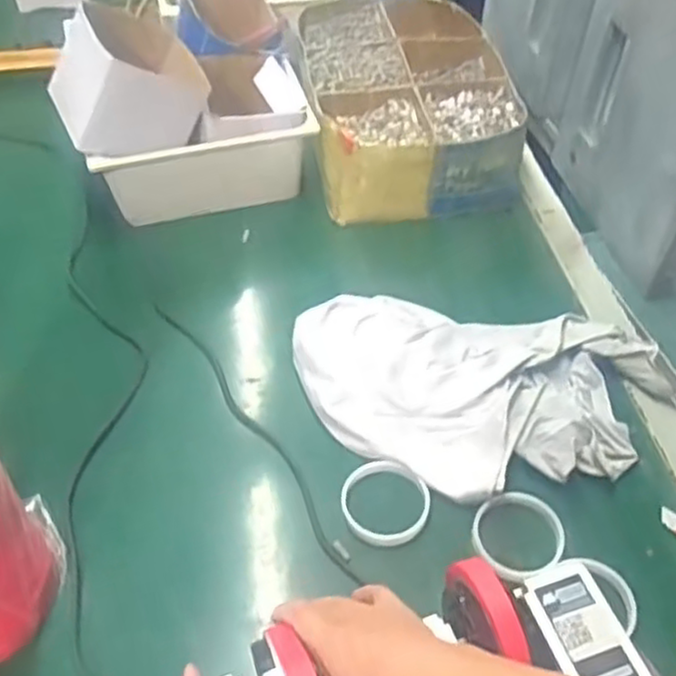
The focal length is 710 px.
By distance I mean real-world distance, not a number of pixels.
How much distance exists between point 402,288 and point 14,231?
1.597ft

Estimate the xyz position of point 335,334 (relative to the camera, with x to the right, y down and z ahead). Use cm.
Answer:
(-0.2, -0.3, 75.7)

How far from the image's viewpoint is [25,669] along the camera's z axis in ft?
1.924

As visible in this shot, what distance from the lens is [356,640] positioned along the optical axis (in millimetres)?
411

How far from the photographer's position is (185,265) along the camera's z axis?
923 millimetres

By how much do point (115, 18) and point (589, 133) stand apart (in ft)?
2.030

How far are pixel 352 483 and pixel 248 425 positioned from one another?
0.429 feet

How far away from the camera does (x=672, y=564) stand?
0.633 meters

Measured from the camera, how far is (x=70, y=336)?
31.96 inches

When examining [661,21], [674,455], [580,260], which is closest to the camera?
[674,455]

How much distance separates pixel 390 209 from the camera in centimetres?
95.2

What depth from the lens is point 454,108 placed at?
96.9 cm

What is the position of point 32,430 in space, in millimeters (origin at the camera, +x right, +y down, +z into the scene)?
(-297, 91, 710)

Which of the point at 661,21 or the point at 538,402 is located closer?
the point at 538,402

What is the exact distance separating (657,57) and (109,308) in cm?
68.9

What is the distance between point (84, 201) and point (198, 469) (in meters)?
0.469

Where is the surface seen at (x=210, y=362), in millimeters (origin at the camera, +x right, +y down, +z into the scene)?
(-142, 28, 804)

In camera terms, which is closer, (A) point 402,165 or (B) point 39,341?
(B) point 39,341

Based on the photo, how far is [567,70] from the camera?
1.042 meters

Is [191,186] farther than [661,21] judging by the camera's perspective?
Yes

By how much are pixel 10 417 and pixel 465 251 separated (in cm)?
58.0

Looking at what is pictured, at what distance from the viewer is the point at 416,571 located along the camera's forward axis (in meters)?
0.631

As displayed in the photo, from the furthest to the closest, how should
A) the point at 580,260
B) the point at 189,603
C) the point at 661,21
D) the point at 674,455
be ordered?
the point at 580,260 > the point at 661,21 > the point at 674,455 > the point at 189,603
